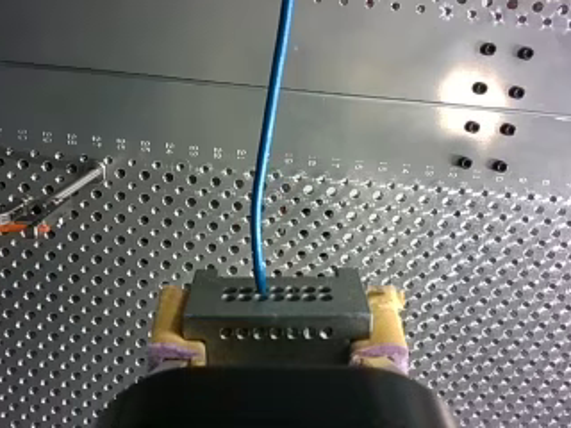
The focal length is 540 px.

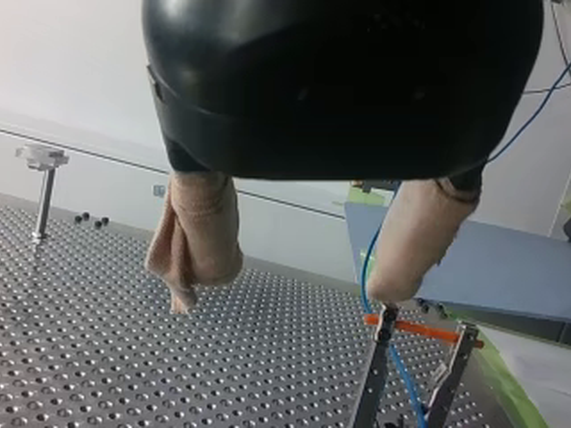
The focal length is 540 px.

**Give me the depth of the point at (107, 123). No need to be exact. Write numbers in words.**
one hundred thirty-seven centimetres

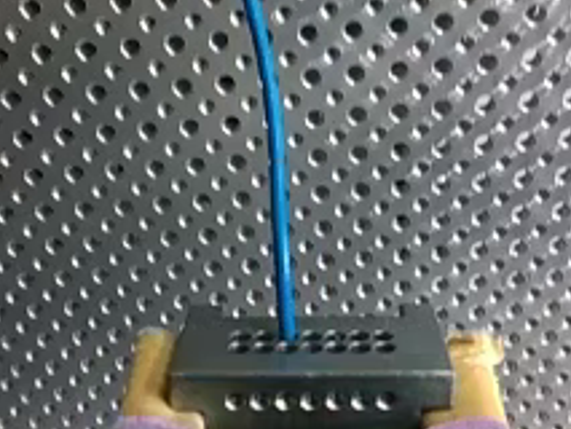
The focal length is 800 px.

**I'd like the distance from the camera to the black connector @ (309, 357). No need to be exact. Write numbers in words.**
twelve centimetres

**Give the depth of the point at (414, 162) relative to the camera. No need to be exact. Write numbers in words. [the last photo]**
thirty-nine centimetres

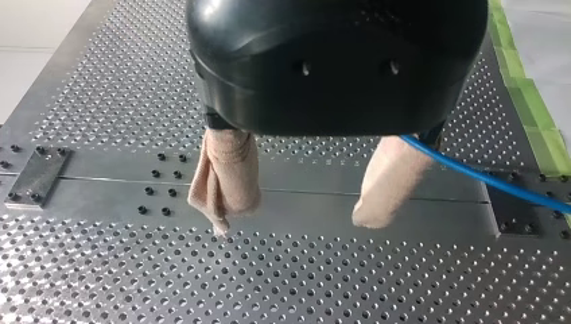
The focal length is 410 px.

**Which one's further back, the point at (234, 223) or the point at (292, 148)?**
the point at (292, 148)

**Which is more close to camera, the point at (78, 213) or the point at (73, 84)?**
the point at (78, 213)

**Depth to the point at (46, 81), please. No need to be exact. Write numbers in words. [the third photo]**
thirty-eight centimetres

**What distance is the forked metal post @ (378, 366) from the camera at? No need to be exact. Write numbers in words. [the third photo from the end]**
eighteen centimetres

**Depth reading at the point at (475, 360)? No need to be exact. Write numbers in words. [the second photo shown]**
sixty-four centimetres

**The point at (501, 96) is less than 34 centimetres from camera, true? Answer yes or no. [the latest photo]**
no

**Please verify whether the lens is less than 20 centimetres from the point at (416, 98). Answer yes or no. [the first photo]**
no

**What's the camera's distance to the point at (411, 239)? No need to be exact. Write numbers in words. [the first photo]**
forty-eight centimetres

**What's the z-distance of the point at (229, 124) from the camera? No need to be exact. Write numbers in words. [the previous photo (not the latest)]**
thirty-nine centimetres

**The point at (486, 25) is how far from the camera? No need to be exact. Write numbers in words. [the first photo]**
forty-three centimetres

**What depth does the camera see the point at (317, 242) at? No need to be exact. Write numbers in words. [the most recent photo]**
fifty centimetres

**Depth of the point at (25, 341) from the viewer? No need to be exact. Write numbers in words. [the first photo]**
forty-nine centimetres

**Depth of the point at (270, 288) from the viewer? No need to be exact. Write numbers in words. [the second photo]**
seventy-one centimetres

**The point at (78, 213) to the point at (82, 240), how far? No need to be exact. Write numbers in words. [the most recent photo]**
four centimetres

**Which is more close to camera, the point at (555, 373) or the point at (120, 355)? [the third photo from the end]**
the point at (120, 355)

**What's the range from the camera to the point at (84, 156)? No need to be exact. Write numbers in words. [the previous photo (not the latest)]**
forty centimetres

